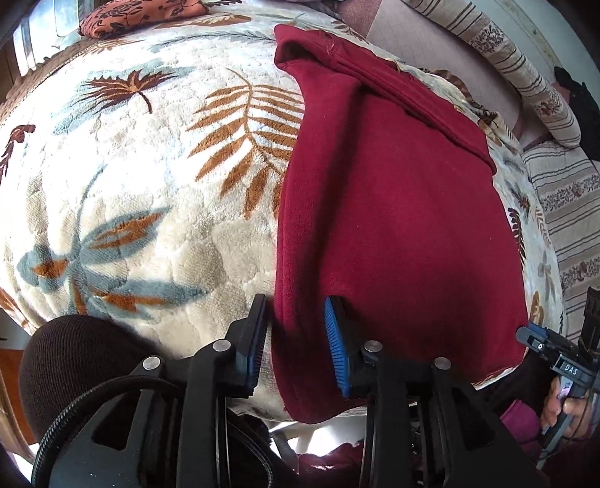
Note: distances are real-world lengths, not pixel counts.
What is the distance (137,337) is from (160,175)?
3.80 inches

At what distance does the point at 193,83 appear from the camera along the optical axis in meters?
0.163

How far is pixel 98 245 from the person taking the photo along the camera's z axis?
99mm

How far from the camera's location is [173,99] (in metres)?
0.147

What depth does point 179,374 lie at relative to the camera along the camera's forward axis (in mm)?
64

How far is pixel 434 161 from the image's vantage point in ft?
0.709

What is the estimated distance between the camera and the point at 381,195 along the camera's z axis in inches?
6.37

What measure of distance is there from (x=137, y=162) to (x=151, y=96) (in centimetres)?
8.0

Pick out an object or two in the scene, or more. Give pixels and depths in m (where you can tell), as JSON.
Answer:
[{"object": "orange patterned cushion", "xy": [142, 11]}, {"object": "leaf-patterned blanket", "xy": [137, 195], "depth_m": 0.114}, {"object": "dark red garment", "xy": [394, 210], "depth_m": 0.158}]

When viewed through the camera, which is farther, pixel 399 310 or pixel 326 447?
pixel 326 447

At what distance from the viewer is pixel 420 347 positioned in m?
0.122

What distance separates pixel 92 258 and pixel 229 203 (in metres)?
0.091

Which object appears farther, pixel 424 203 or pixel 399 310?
pixel 424 203

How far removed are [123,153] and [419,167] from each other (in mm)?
246

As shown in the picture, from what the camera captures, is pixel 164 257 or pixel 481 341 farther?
pixel 481 341

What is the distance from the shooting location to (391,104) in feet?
0.806

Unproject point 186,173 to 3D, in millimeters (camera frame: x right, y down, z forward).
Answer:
(-68, -43, 127)

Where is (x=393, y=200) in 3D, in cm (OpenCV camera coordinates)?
(6.9, -3.2, 16.2)
